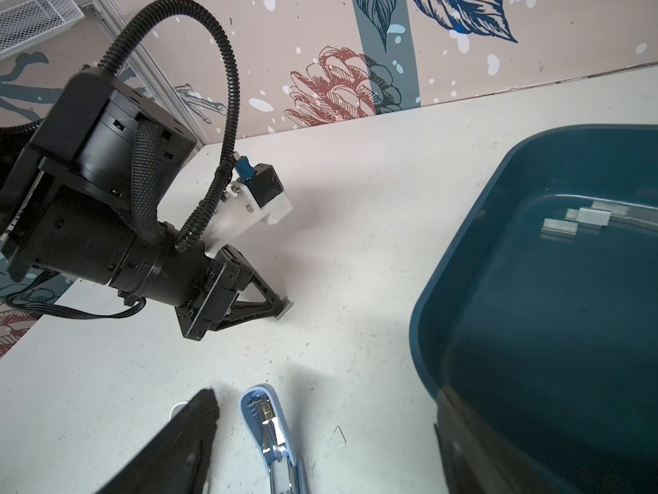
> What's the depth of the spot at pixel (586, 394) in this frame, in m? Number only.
0.178
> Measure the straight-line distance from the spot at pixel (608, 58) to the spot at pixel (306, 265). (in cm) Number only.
47.5
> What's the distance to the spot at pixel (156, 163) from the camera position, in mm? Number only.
172
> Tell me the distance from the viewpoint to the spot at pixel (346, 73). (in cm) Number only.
52.3
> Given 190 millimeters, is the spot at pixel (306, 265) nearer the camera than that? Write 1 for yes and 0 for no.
0
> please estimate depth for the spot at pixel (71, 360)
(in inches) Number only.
15.8
